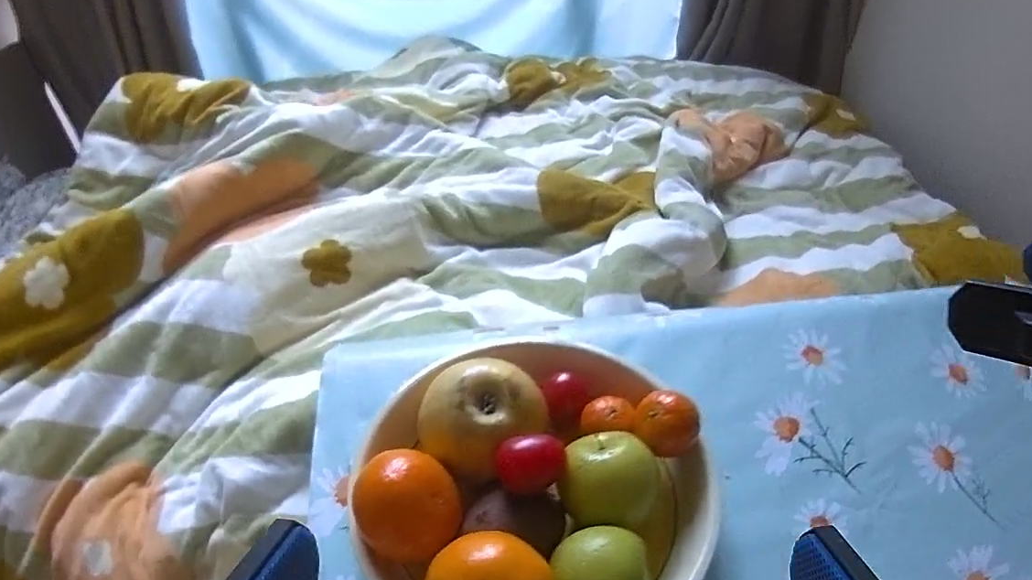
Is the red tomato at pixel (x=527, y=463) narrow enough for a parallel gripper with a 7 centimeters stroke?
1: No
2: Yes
2: Yes
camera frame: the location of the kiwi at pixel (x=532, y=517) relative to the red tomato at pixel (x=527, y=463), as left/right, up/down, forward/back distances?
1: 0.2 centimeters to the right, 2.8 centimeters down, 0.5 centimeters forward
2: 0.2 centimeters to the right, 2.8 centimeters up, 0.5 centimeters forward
1: 0.2 centimeters to the right, 2.8 centimeters down, 0.5 centimeters forward
